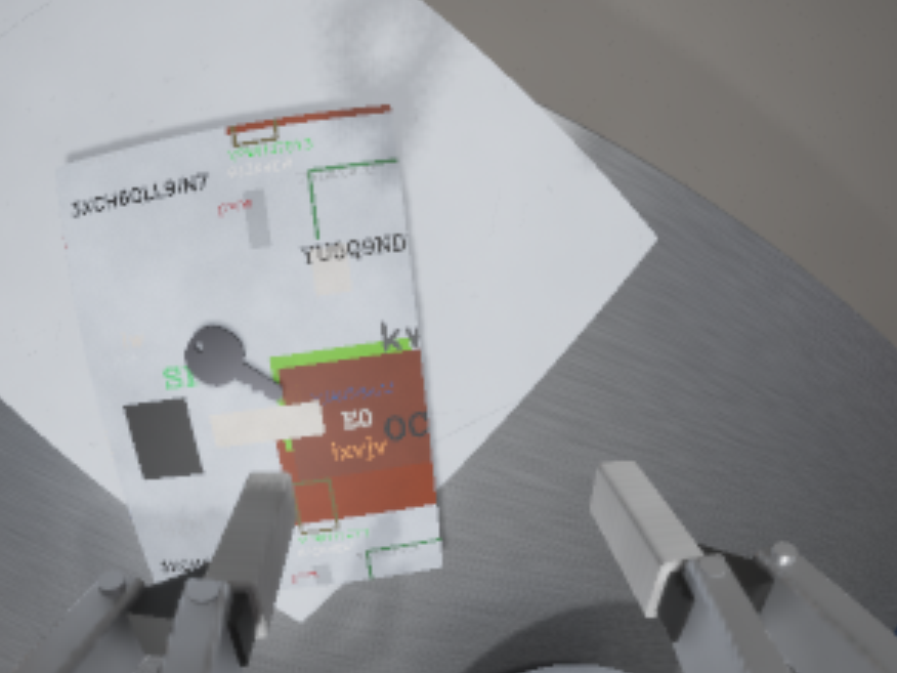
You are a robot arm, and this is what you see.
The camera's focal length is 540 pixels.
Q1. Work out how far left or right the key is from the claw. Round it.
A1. Looks like 8 cm left.

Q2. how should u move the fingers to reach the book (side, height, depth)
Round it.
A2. 5 cm left, 0 cm up and 13 cm forward.

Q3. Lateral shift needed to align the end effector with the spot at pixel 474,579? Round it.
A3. Approximately 4 cm right.

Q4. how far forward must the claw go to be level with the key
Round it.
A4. The key: 12 cm.

